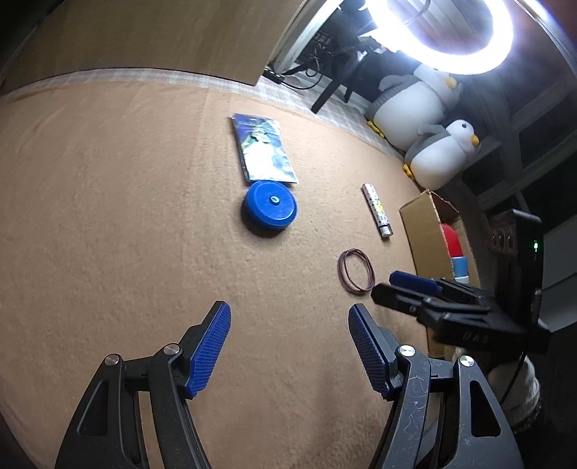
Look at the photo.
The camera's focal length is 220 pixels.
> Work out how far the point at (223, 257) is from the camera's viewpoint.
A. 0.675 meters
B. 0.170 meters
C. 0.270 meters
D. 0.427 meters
B
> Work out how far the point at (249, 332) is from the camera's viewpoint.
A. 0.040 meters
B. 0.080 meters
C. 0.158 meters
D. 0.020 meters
C
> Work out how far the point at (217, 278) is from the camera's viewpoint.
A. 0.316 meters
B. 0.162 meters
B
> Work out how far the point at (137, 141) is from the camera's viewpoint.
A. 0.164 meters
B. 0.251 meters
A
